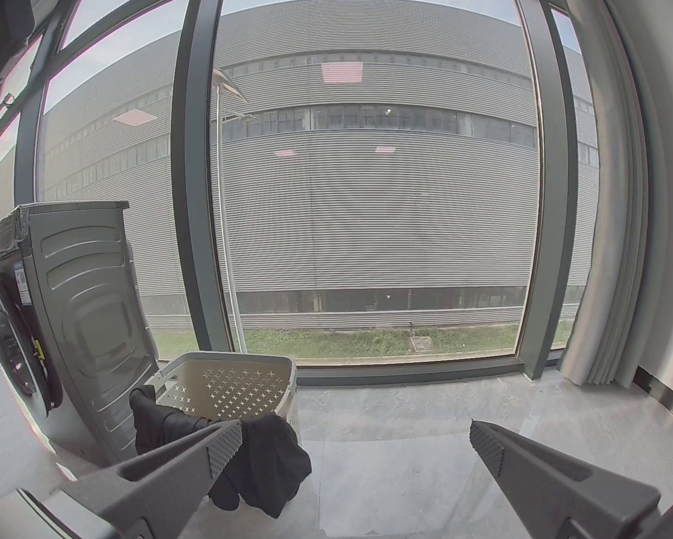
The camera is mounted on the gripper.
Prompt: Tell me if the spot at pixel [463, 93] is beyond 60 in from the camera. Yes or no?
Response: No.

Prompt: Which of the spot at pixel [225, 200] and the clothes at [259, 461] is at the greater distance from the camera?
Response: The spot at pixel [225, 200].

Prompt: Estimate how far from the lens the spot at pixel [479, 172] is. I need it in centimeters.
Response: 88.1 cm.

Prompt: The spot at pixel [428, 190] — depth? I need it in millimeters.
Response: 908 mm.

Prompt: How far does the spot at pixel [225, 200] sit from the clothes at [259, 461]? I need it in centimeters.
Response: 91.6 cm.

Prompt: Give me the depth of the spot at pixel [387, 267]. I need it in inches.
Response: 38.3 in.

